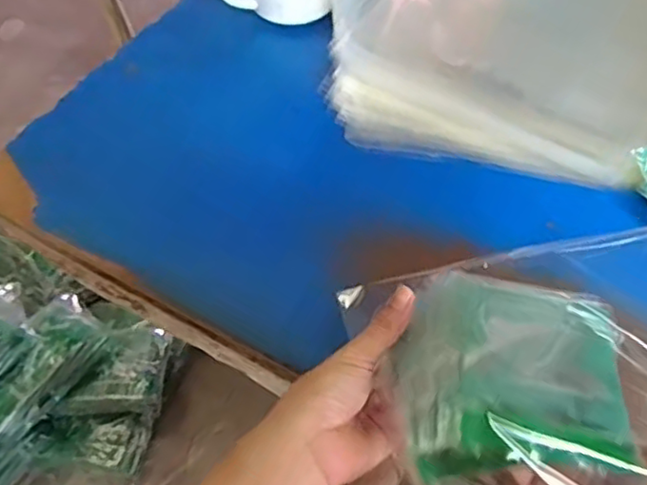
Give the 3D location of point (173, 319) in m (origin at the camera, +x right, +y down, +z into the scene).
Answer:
(-0.125, 0.067, 0.571)

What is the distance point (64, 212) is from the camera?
2.070ft

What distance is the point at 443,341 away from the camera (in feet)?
1.241

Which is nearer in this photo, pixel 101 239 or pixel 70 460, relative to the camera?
pixel 101 239

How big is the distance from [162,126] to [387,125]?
241 mm

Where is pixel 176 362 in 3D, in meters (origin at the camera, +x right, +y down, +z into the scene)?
(-0.287, 0.245, 1.328)

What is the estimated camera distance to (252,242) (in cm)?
71.0

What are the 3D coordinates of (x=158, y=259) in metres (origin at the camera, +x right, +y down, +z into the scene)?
(-0.159, 0.018, 0.664)

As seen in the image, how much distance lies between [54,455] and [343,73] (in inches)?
38.37

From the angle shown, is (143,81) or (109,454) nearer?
(143,81)

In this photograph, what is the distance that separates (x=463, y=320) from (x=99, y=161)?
17.03 inches

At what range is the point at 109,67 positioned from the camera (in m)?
0.699

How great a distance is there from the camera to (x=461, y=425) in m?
0.331

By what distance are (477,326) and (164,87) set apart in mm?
472

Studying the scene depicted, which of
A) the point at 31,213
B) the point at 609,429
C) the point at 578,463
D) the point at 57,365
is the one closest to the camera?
the point at 609,429

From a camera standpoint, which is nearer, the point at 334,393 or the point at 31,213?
the point at 334,393

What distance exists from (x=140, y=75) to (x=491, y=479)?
1.751 ft

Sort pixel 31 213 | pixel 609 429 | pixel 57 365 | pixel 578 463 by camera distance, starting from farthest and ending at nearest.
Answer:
pixel 57 365
pixel 31 213
pixel 578 463
pixel 609 429

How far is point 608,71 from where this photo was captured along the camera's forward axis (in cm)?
64.0

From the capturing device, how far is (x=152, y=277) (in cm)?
65.9

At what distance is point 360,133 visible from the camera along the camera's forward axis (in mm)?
622

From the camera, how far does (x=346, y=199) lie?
729 mm

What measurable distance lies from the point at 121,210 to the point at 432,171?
32.8 cm
